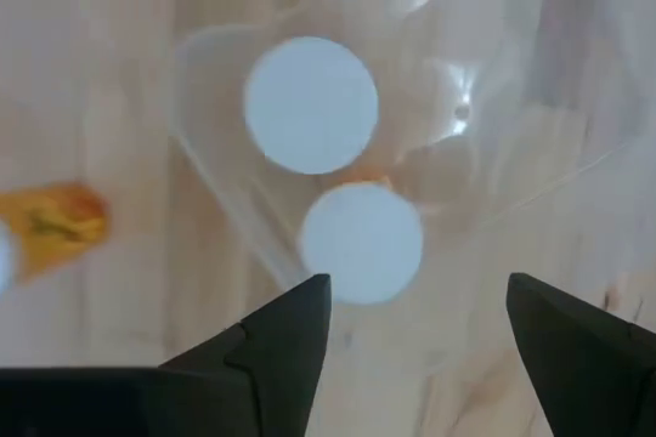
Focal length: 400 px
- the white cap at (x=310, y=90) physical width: 4.4 cm
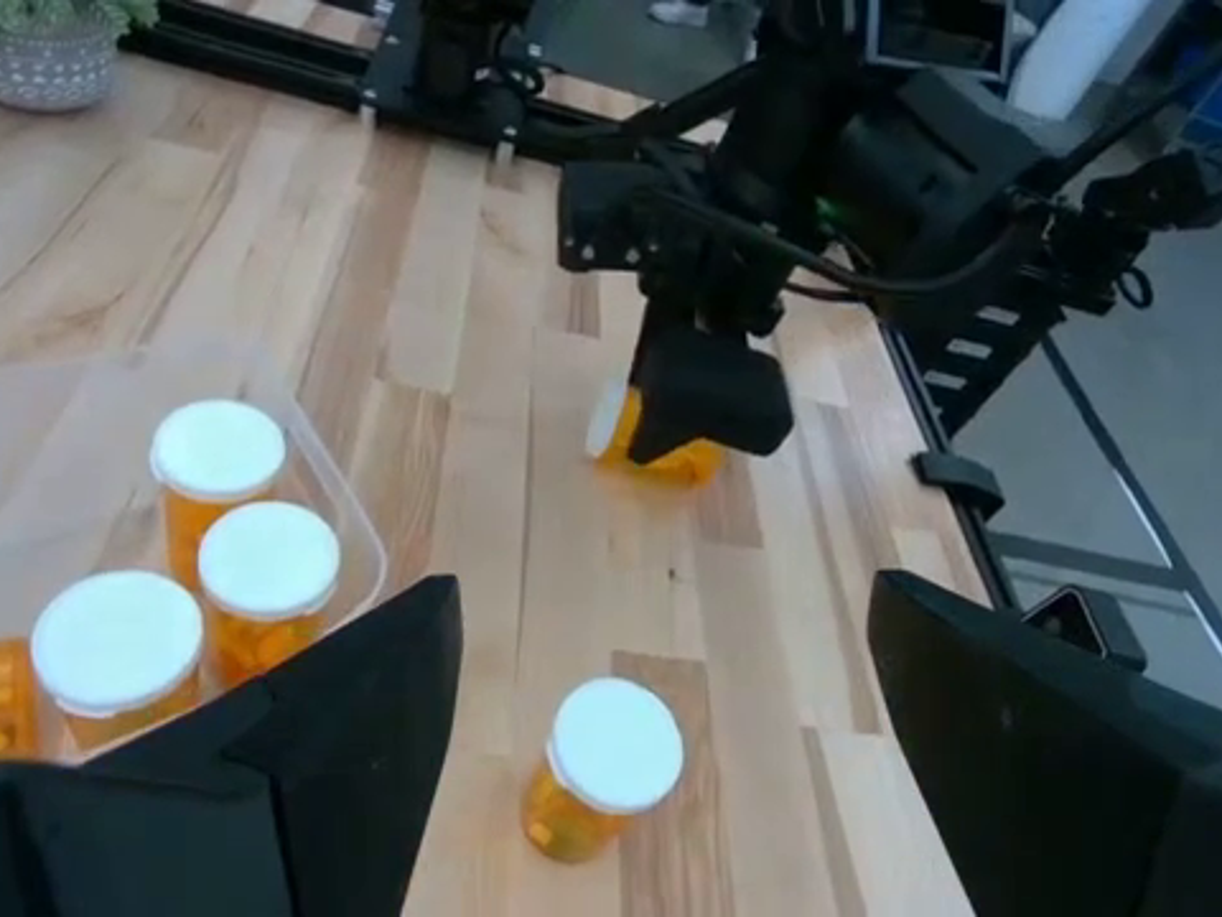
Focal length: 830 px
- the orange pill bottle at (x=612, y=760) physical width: 4.0 cm
